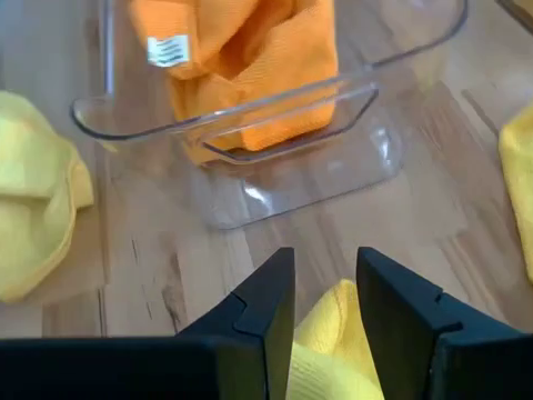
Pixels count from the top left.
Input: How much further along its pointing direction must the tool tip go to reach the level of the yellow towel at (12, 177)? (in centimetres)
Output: Approximately 13.3 centimetres
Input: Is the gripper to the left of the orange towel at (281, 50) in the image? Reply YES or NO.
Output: NO
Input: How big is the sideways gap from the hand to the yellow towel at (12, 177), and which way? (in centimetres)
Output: 19.8 centimetres left
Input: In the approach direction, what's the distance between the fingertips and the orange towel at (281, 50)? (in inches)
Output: Approximately 5.4 inches
